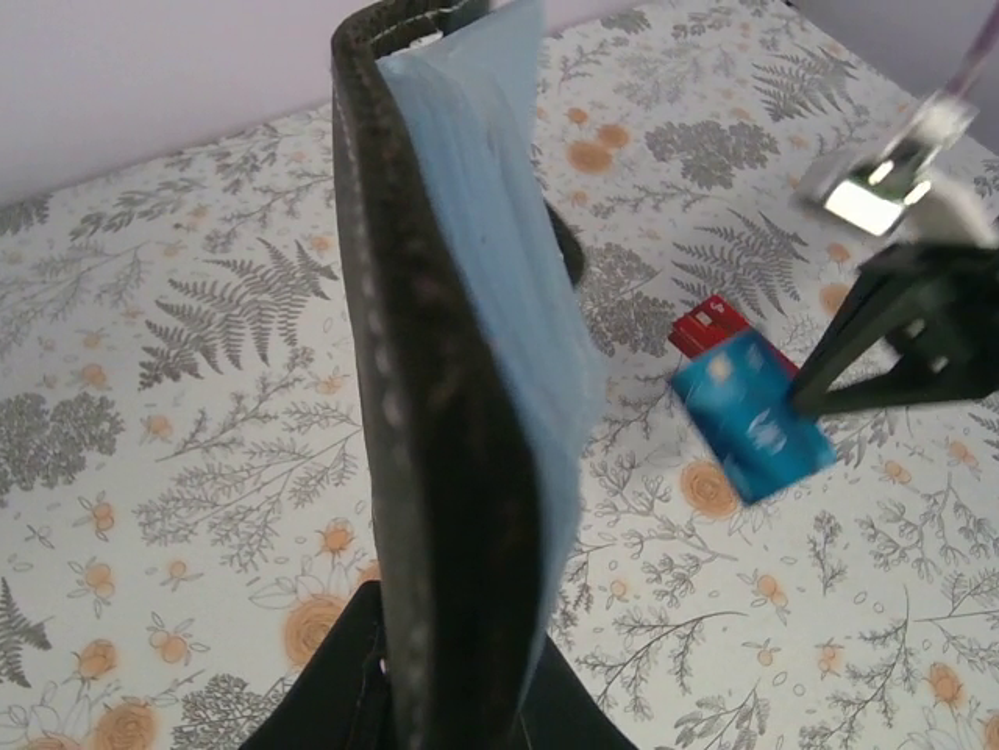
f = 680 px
Say whether the blue card at (771, 446) is left of the gripper. Answer yes or no.
=> no
How far back from the lens is the blue card at (771, 446) in m?
=> The depth of the blue card at (771, 446) is 0.345m.
